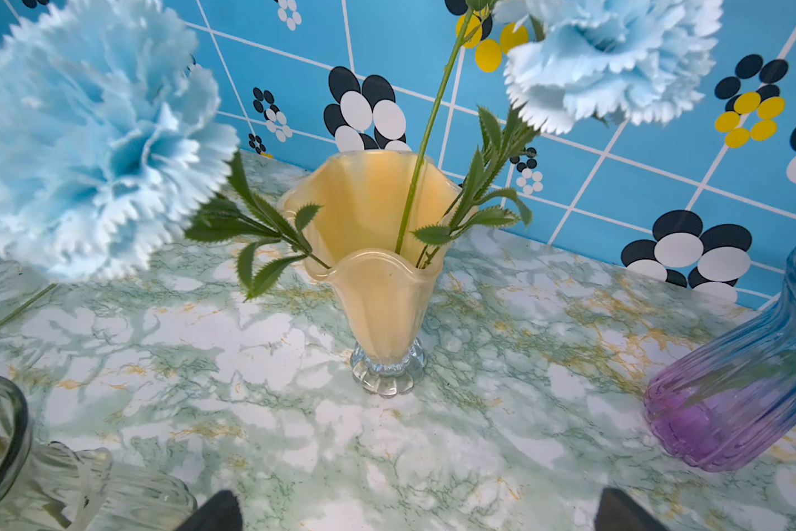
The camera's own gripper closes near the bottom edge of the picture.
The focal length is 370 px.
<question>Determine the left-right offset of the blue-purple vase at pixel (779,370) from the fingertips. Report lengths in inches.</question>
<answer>To be in line with the blue-purple vase at pixel (779,370), the fingertips should slide 11.7 inches to the right.</answer>
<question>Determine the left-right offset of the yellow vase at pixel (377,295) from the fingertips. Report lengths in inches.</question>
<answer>To be in line with the yellow vase at pixel (377,295), the fingertips should slide 1.0 inches to the left.</answer>
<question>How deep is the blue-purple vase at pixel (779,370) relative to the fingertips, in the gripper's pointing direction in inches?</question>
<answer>The fingertips would come level with the blue-purple vase at pixel (779,370) after a forward move of 7.3 inches.</answer>
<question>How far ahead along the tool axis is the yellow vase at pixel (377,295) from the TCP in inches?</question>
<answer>Only counting the approach direction, the yellow vase at pixel (377,295) is forward of the fingertip plane by 7.5 inches.</answer>
